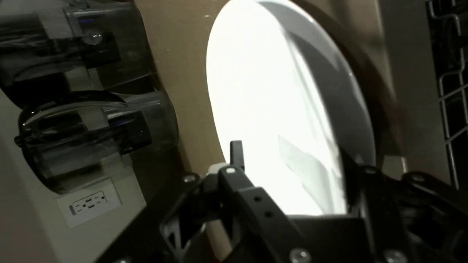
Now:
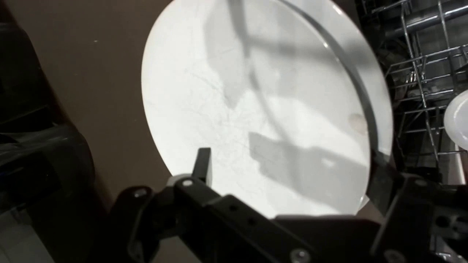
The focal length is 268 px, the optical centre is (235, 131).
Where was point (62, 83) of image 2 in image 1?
[160, 56]
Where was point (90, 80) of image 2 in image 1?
[177, 56]
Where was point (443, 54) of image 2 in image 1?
out of view
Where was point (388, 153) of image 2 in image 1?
moved
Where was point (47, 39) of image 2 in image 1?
[151, 18]
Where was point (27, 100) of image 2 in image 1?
[137, 68]
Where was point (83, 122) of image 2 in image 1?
[173, 91]
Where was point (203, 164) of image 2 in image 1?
on the gripper
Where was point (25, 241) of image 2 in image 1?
[127, 178]
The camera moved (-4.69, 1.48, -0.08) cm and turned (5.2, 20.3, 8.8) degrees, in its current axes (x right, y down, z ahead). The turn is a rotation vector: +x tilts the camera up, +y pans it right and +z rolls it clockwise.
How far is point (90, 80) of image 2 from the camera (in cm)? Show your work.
In image 1: (177, 56)
Lens distortion: small
Corrected for the turn = (177, 56) rotated by (-5.2, -20.3, -8.8) degrees = (56, 91)
Disparity in x = 56 − 90 = -34 px
Pixels from centre = 56 − 235 = -179 px
Depth = (focal length × move right − pixels from centre × move ahead) / disparity = (268 × (-4.69) − (-179) × (-0.08)) / (-34) = (-1256.92 − 14.32) / (-34) = -1271.24 / (-34) = 37.4 cm
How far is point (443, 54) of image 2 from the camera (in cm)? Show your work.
In image 1: out of view, so can't triangulate
Estimated depth ≈ 37.2 cm
